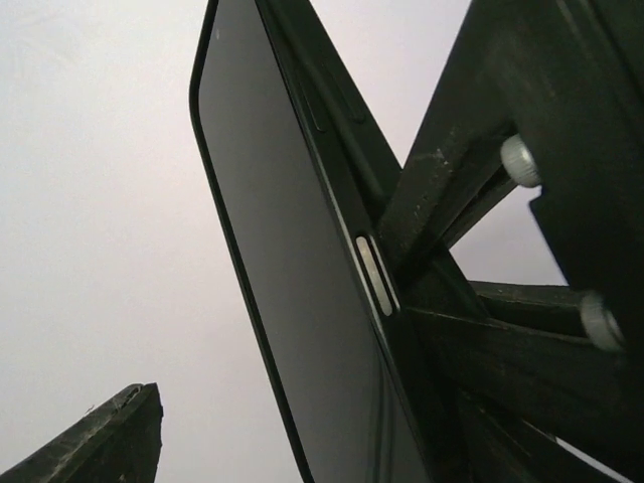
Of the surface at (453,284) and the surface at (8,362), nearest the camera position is the surface at (453,284).
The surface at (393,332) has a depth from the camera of 8 cm.
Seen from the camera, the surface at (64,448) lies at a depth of 6 cm.
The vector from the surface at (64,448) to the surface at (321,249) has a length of 6 cm.
